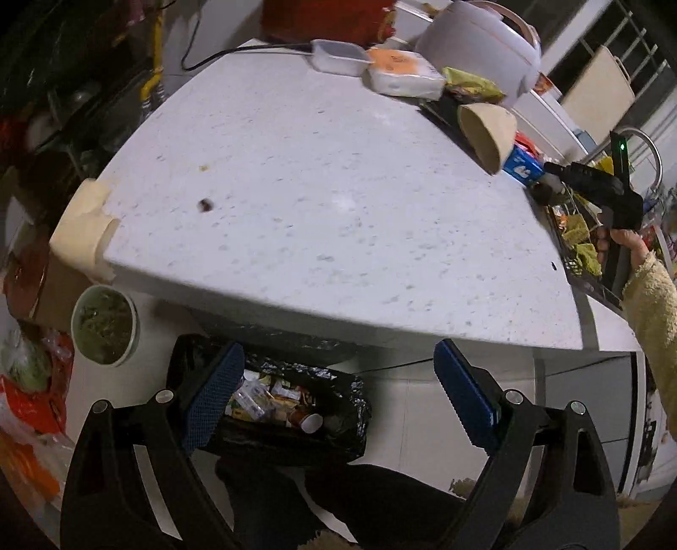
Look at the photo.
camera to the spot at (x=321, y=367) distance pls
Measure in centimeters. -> Around 49.1 cm
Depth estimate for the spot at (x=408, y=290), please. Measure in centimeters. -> Around 16.5 cm
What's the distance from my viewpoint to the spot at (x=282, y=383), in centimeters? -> Around 72.1 cm
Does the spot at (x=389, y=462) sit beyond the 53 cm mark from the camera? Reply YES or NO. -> YES
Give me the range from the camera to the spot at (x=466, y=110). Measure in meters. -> Around 0.243 m
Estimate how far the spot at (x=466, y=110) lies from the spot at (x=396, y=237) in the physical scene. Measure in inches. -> Around 8.6 in
